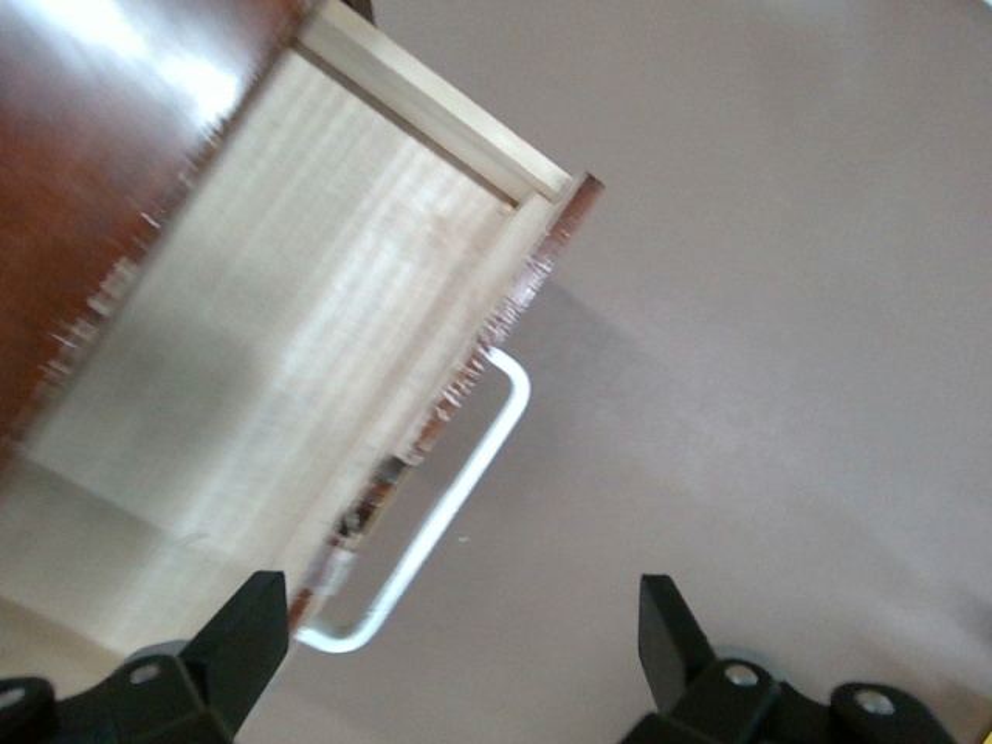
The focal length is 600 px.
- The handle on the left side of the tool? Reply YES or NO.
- YES.
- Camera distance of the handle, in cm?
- About 26.8 centimetres.
